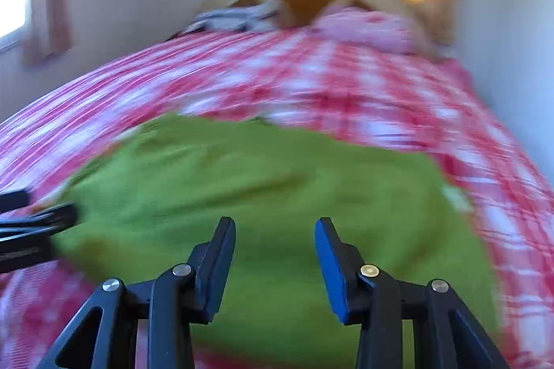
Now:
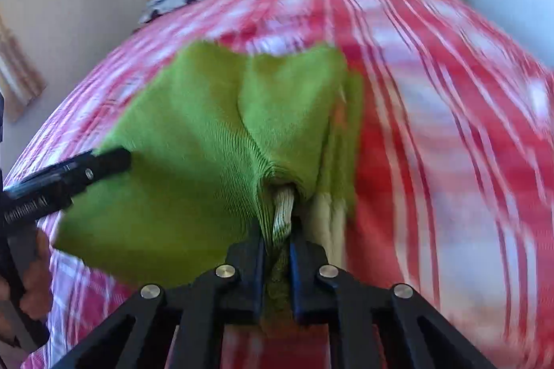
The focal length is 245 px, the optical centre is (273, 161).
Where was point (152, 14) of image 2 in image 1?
[200, 26]
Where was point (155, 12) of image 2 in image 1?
[202, 26]
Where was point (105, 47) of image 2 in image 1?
[138, 37]
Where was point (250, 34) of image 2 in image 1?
[349, 105]
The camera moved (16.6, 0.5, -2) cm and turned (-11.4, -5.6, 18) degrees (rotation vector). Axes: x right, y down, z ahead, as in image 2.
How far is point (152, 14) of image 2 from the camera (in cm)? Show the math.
In image 1: (200, 26)
Lens distortion: too large to triangulate
Estimated depth ≈ 124.5 cm
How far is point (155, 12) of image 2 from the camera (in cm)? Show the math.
In image 1: (202, 26)
Lens distortion: too large to triangulate
Estimated depth ≈ 124.0 cm
